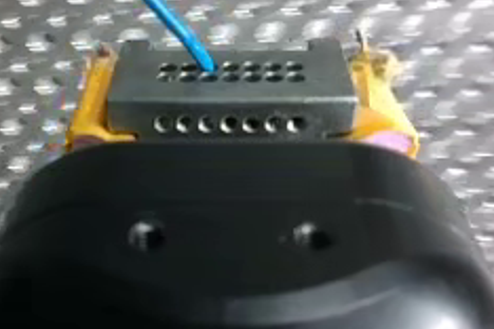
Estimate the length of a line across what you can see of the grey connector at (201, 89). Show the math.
Physical size ≈ 4.8 cm
Opposite edges: (108, 89), (353, 89)
Size in pixels = 353 - 108 = 245 px
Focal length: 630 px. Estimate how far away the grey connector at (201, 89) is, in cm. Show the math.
Depth = focal length · physical size / size in pixels = 630 · 4.8 / 245 = 12.3 cm
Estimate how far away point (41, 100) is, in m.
0.295
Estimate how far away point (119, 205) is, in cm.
8.3
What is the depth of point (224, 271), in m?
0.073
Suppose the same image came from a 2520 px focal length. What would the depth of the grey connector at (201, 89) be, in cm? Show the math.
Depth = focal length · physical size / size in pixels = 2520 · 4.8 / 245 = 49.4 cm
